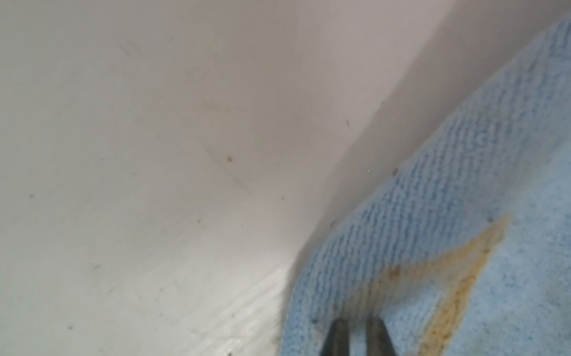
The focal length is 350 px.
distance camera the surface at (61, 282)
Answer: ~116 millimeters
What's the depth to the surface at (437, 1)?
Answer: ~81 millimeters
what's the real distance the surface at (97, 189) to the surface at (189, 193)
Answer: ~23 millimeters
At what distance from the camera does the surface at (8, 138) appear?
Answer: ~101 millimeters
